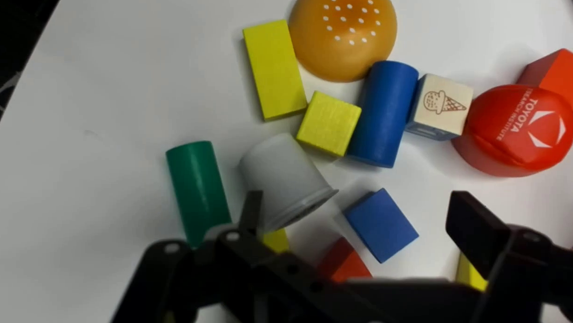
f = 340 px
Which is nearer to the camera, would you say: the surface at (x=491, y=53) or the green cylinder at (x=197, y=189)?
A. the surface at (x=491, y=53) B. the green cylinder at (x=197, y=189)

B

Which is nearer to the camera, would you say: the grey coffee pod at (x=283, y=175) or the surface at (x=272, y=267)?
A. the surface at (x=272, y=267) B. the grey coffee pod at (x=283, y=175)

A

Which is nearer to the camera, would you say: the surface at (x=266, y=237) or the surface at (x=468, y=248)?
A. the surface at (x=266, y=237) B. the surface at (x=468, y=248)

B

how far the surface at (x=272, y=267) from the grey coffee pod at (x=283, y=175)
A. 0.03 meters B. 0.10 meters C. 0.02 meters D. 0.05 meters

B

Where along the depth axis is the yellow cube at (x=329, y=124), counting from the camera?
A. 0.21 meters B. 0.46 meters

A

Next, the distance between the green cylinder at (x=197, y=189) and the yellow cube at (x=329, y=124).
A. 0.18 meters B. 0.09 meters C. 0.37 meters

B

